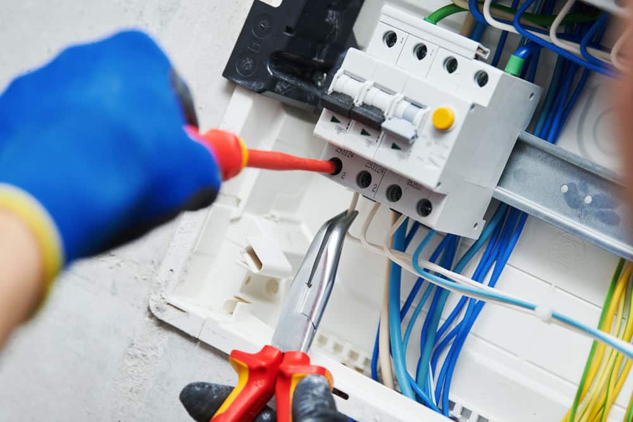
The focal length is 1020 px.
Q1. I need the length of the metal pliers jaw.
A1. It measures roughly 8.7 cm.

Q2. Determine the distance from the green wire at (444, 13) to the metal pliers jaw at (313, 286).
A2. 18.6 cm or so.

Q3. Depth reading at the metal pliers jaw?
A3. 58.8 cm or so.

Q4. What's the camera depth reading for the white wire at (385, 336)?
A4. 63.8 cm, roughly.

